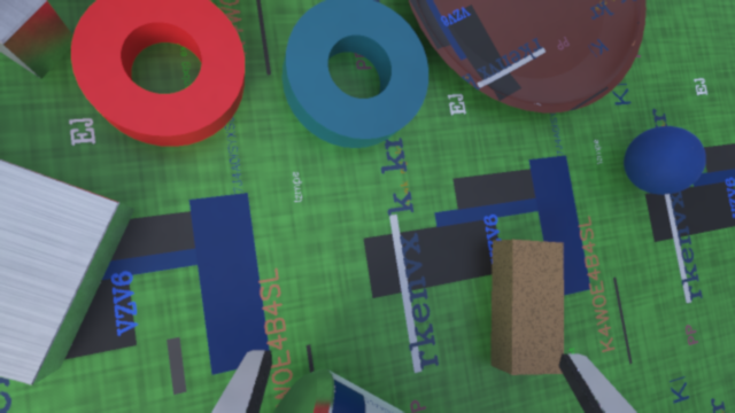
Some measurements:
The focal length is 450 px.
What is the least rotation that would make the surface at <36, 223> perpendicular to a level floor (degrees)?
90 deg.

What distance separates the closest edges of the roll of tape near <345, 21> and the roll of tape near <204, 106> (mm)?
18 millimeters.

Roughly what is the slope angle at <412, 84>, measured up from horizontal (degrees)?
0 deg.

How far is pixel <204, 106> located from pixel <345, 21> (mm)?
79 millimeters.

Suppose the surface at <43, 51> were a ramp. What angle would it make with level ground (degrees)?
90 deg.

